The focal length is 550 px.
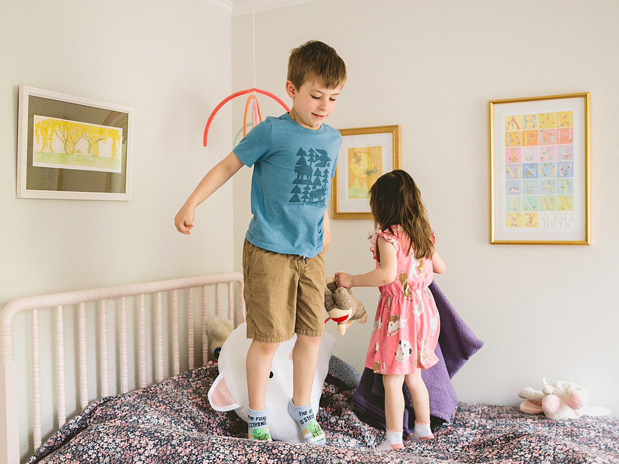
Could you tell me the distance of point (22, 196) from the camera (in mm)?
1816

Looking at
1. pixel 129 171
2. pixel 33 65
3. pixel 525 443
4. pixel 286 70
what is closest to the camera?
pixel 525 443

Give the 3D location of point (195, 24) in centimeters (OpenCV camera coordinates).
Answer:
(-55, -99, 263)

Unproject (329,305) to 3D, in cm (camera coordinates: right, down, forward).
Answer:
(7, 26, 191)

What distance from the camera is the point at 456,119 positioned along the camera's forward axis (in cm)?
236

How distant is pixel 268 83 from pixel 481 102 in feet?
3.45

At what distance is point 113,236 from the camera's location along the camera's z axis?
2.17 meters

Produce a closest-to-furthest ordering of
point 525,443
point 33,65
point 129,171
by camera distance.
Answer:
point 525,443, point 33,65, point 129,171

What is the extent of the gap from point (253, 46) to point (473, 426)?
6.68 feet

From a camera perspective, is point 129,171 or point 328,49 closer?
point 328,49

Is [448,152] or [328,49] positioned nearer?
[328,49]

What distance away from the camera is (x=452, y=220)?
238 centimetres

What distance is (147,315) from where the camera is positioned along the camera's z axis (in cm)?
228

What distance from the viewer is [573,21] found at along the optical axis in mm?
2160

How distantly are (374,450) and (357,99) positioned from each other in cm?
161

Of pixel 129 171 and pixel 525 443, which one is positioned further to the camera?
pixel 129 171

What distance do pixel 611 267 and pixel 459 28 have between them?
45.5 inches

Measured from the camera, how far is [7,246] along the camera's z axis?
180 cm

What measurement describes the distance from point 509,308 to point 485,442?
69 centimetres

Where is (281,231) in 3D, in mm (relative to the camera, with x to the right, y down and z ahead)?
(-86, -2, 1676)

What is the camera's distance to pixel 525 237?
7.40 ft

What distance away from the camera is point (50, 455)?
1696mm

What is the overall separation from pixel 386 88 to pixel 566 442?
63.6 inches
